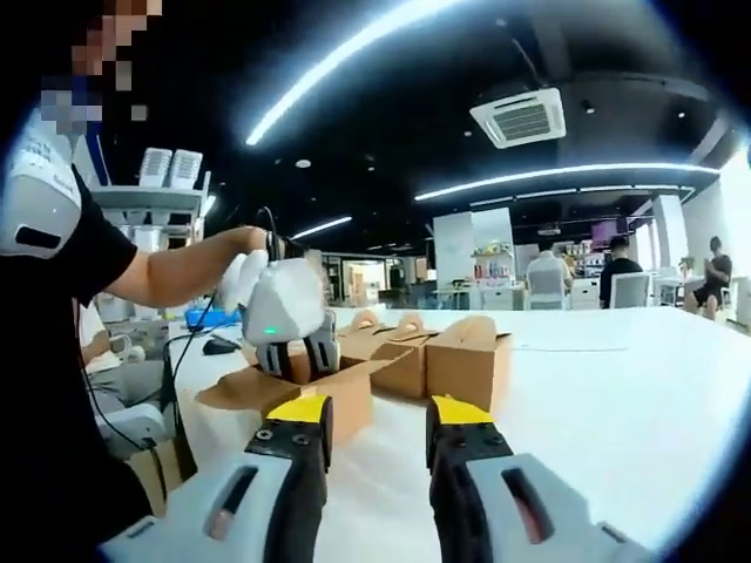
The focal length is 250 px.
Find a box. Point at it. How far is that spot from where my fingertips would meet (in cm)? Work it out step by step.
Where the fingertips would meet: pixel (400, 384), depth ≈ 12.8 cm
Box: pixel (400, 378), depth ≈ 33.7 cm
Ahead = object depth - fingertip depth = 33.7 - 12.8 = 20.9 cm
Right of the fingertips ≈ 1.9 cm
Down from the fingertips ≈ 8.1 cm
Total distance = sqrt(ahead^2 + right^2 + down^2) = sqrt(20.9^2 + 1.9^2 + 8.1^2) = 22.5 cm
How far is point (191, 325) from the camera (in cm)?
86.7
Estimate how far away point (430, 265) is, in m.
5.204
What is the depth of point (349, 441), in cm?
22.8
